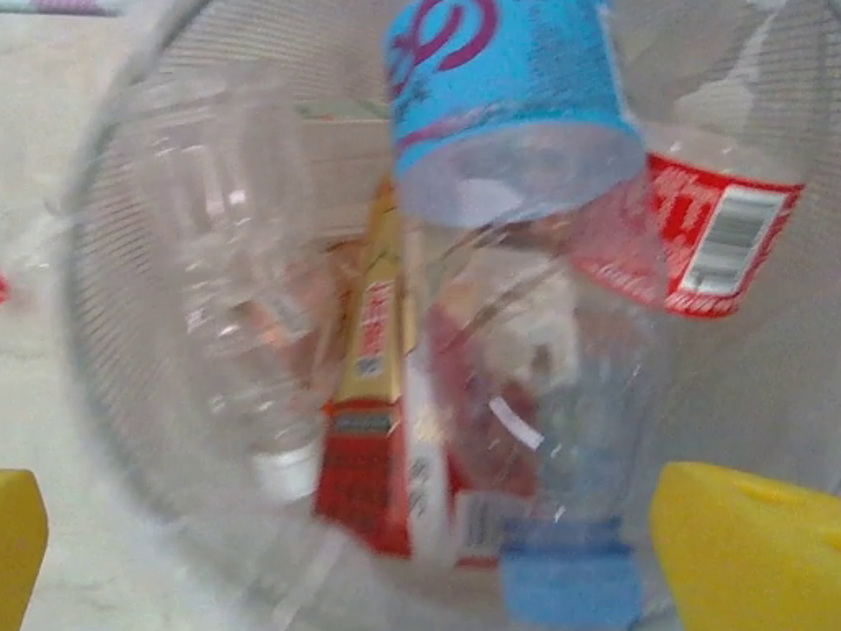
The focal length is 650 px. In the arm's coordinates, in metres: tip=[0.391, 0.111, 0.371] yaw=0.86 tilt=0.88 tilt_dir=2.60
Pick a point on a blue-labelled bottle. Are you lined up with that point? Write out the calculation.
Blue-labelled bottle: pixel (515, 77)
Spot straight below the gripper: (416, 515)
Offset right in the picture ~ 0.036 m
Offset up in the picture ~ 0.099 m
Picture right, in the arm's axes = (cos(yaw), sin(yaw)) = (cos(0.86), sin(0.86)) = (0.652, 0.758)
Picture up, in the arm's axes = (-sin(yaw), cos(yaw)) = (-0.758, 0.652)
Move = offset right * picture right + offset up * picture up = 0.036 * (0.652, 0.758) + 0.099 * (-0.758, 0.652) = (-0.052, 0.092) m
Target = tip + move = (0.391, 0.111) + (-0.052, 0.092) = (0.339, 0.203) m
Distance to move = sqrt((-0.052)**2 + 0.092**2) = 0.106 m
Lined up (within 0.02 m)? 0.106 >= 0.02, so no
